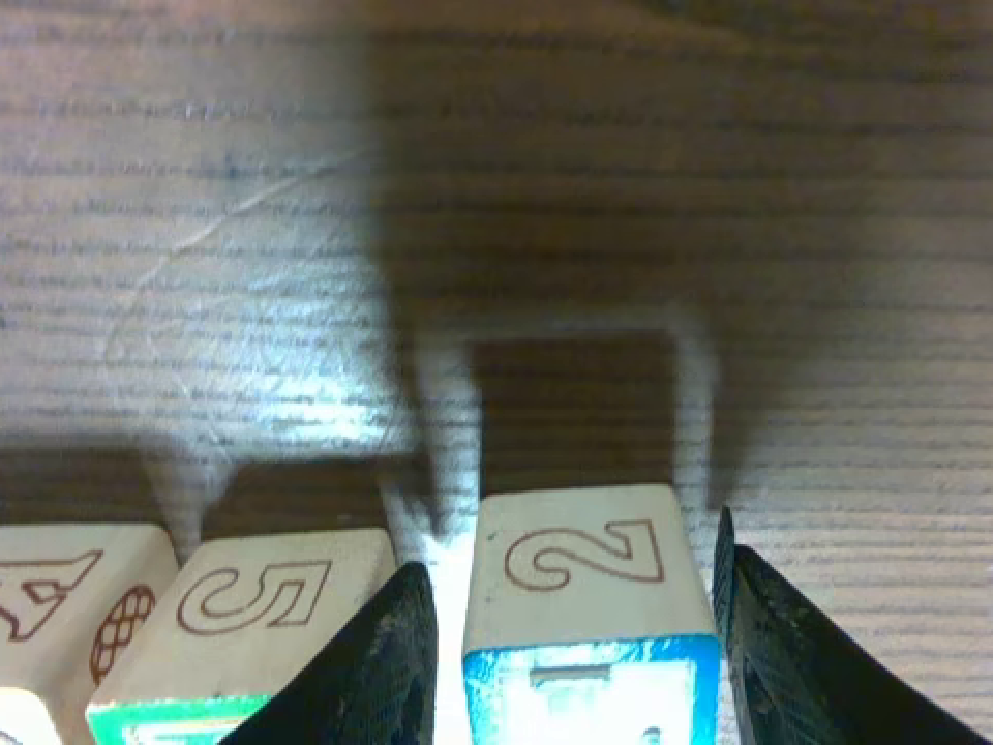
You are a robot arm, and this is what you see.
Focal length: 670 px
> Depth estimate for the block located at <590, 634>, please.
About 3.1 inches.
